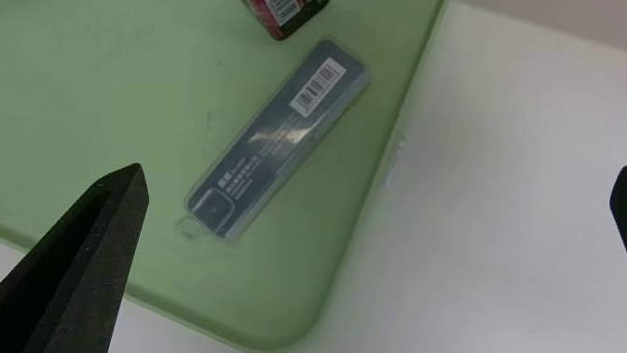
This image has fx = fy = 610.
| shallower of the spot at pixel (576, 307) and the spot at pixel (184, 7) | spot at pixel (576, 307) |
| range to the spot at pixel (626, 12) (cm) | 33.2 |
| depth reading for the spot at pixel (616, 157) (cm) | 31.7 |
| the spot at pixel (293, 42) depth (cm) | 35.9 |
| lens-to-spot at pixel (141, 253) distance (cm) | 35.0 |
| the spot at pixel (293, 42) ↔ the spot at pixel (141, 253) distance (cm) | 15.1 |
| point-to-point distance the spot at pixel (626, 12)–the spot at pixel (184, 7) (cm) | 25.4 |
